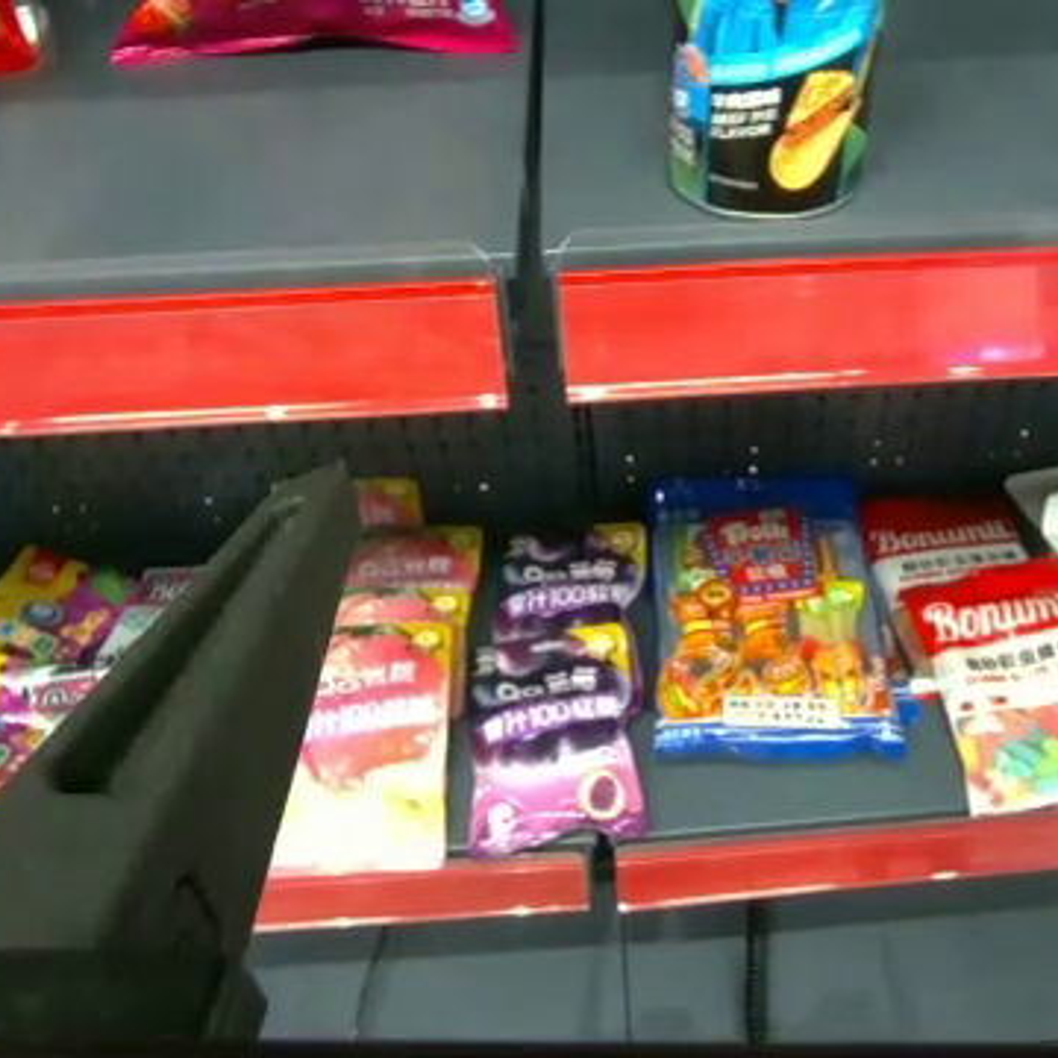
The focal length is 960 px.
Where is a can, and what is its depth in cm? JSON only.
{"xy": [771, 57], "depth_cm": 26.6}
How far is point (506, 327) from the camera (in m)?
0.290
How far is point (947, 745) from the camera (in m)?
0.634
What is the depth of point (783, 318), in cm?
29.1
